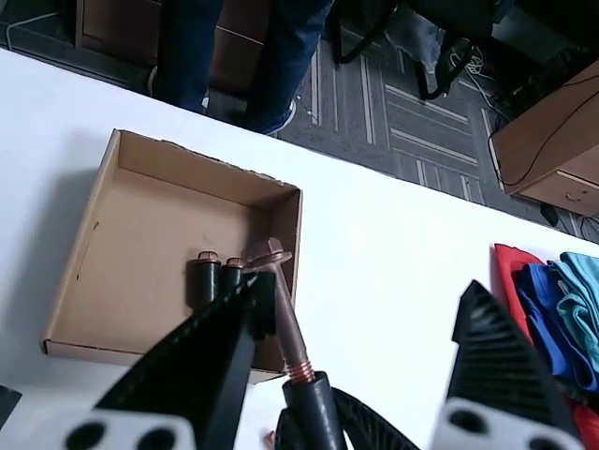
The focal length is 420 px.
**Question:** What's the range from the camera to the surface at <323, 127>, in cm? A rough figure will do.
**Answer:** Estimated at 166 cm.

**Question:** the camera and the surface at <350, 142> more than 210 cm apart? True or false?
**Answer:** false

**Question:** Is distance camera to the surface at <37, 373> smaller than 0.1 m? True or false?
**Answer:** false

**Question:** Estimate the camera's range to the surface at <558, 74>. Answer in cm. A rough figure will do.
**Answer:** Its depth is about 222 cm.

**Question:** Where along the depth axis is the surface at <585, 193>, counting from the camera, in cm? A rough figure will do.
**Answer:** The camera is 205 cm from the surface at <585, 193>.

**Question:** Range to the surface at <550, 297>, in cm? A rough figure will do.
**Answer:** That's 50 cm.

